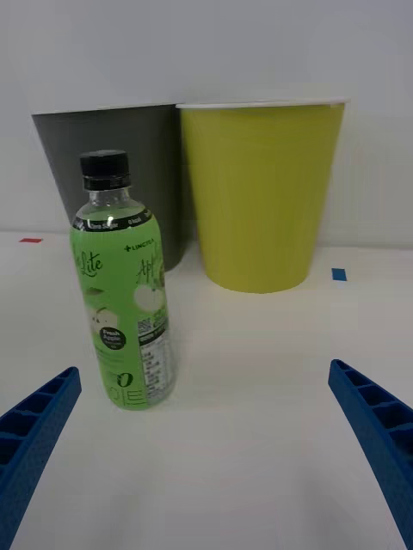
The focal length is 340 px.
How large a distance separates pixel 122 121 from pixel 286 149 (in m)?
0.183

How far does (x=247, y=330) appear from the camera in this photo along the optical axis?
1.253 ft

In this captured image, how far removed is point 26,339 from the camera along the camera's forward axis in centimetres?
38.2

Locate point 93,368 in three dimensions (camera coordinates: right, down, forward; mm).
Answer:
(-109, 91, 336)

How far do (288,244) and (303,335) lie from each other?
0.116 m

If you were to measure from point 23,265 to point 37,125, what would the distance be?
0.800ft

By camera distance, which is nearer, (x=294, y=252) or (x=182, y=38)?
(x=294, y=252)

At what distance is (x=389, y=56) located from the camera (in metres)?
0.439

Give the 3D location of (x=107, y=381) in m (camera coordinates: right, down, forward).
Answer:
(-0.080, 0.087, 0.281)

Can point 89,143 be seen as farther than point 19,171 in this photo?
No

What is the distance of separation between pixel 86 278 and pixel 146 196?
0.746 feet

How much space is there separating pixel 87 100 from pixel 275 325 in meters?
0.471

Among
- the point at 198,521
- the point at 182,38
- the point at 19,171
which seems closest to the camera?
the point at 198,521

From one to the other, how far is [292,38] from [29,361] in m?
0.526

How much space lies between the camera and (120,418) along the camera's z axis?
0.926 feet

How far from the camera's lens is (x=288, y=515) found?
21.1cm

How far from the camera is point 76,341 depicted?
37.4cm

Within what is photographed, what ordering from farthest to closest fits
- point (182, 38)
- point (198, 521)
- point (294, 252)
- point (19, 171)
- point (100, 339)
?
point (19, 171) → point (182, 38) → point (294, 252) → point (100, 339) → point (198, 521)

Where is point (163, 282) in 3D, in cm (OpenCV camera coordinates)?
(-3.0, 0.4, 25.9)

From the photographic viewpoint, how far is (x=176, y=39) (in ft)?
1.596

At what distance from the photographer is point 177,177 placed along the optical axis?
47.8 centimetres

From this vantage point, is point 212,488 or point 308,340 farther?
point 308,340

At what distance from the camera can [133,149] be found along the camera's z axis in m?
0.394
